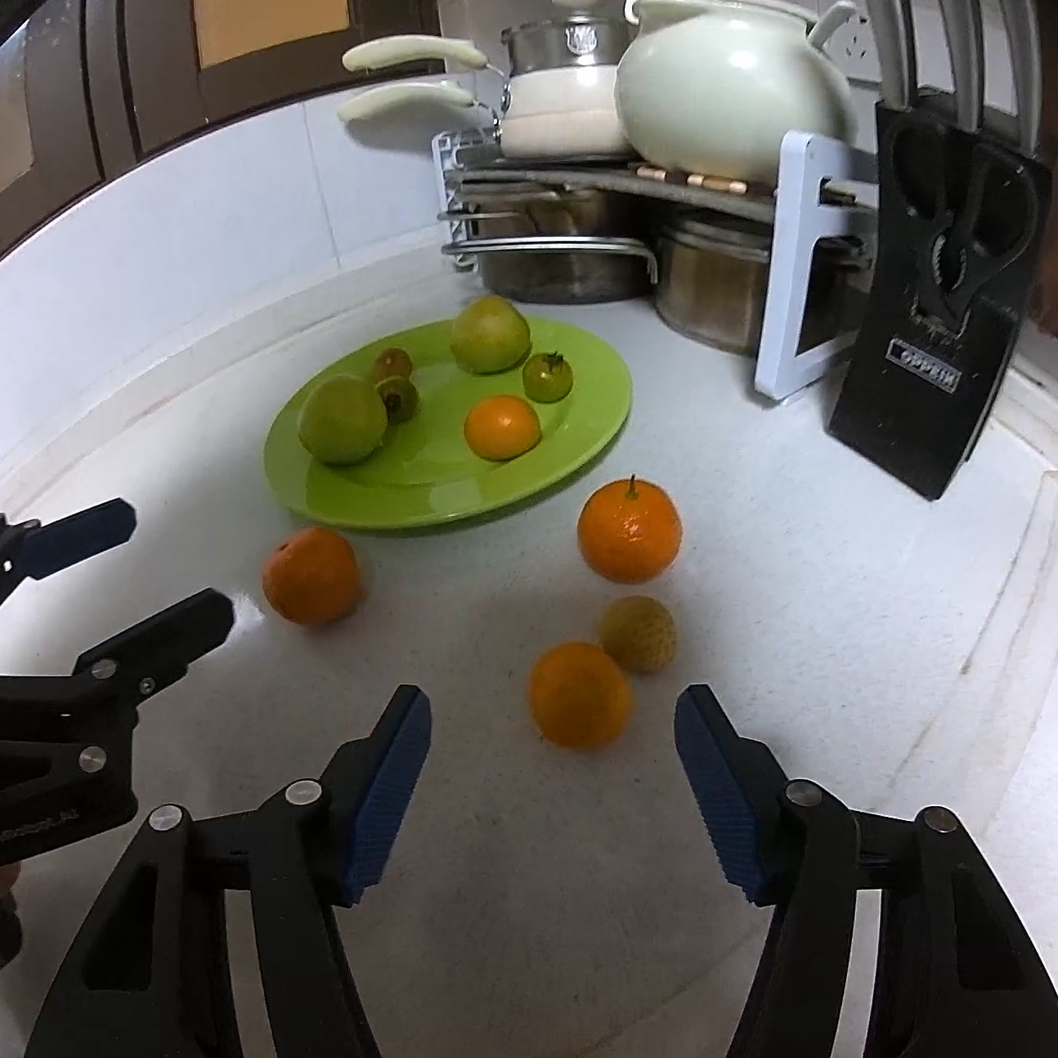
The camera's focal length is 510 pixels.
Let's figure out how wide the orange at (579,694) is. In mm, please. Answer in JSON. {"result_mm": 31}
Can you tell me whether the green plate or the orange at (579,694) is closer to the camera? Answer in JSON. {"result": "orange"}
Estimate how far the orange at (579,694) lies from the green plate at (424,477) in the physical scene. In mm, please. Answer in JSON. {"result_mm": 151}
